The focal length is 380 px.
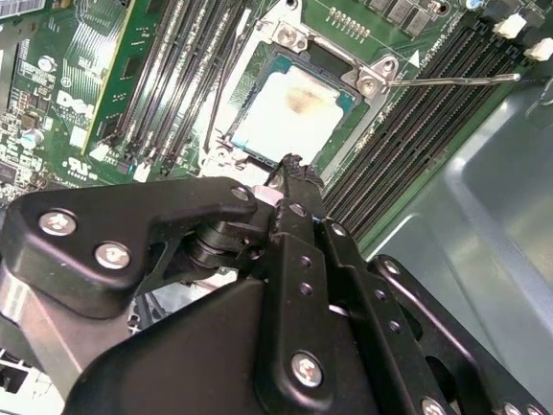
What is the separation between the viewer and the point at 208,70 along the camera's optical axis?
0.19 metres

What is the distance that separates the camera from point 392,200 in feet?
0.76

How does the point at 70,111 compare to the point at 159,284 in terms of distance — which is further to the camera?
the point at 70,111

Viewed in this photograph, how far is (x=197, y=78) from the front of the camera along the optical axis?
0.19 metres

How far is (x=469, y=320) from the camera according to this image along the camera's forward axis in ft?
0.54

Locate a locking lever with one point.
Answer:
(450, 80)

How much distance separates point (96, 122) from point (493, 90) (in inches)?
7.59

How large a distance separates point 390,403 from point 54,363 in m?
0.06

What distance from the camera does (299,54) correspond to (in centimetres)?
18.1

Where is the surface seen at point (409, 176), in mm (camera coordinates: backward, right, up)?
(-220, 76, 18)

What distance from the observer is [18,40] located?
5.83 inches

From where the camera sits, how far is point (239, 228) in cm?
10.8

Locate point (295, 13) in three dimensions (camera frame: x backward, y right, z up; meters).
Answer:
(-0.173, 0.009, 0.088)

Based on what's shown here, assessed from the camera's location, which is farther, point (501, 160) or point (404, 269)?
point (501, 160)

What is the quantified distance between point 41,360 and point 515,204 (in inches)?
7.28

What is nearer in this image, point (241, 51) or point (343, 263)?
point (343, 263)

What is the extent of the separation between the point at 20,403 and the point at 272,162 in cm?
20.7

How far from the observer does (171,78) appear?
18.8 centimetres
